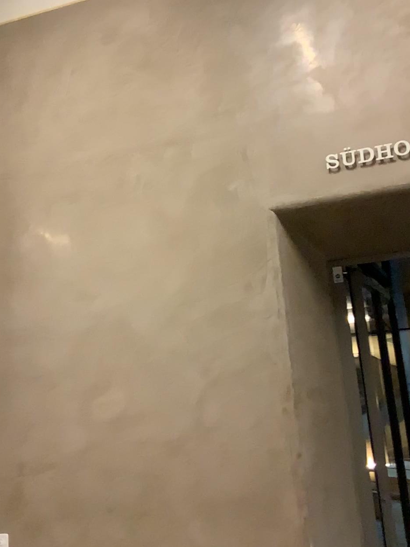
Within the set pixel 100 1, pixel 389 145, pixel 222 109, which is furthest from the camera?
pixel 100 1

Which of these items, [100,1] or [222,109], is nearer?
[222,109]

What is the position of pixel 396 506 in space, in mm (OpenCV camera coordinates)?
(1187, 1450, 4477)

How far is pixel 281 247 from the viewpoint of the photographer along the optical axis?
3.49 meters

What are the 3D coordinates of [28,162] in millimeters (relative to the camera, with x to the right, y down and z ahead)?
(-1038, -653, 4046)

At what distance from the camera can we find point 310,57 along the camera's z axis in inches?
141

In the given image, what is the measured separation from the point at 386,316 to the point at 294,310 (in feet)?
4.62

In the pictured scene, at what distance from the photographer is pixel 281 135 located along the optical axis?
3560 mm

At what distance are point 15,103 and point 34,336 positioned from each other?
56.2 inches

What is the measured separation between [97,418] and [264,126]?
174cm

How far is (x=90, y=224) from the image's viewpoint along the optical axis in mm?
3843

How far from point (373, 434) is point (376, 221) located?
1.52 metres

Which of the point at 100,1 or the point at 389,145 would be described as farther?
the point at 100,1

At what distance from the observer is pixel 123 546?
11.4 feet

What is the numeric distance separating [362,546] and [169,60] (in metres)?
2.78

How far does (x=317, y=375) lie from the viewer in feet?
11.8

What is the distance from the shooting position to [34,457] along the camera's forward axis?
12.2 ft

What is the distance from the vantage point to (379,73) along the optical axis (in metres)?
3.44

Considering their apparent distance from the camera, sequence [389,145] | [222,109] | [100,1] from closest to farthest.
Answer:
[389,145]
[222,109]
[100,1]

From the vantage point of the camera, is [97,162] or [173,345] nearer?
[173,345]

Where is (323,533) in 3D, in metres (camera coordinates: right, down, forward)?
(0.56, 1.23, 3.40)

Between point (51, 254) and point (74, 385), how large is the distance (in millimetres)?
744

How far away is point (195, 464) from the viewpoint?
3.42 metres
